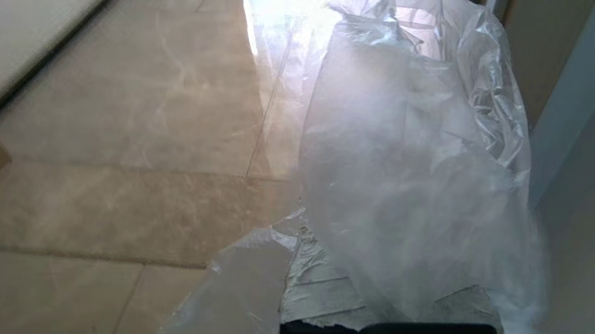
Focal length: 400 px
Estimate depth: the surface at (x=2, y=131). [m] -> 1.154 m.
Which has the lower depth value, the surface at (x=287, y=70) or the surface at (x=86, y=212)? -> The surface at (x=86, y=212).
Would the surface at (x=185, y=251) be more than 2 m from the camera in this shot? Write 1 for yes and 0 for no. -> 0
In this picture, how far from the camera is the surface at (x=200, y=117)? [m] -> 1.161 m.
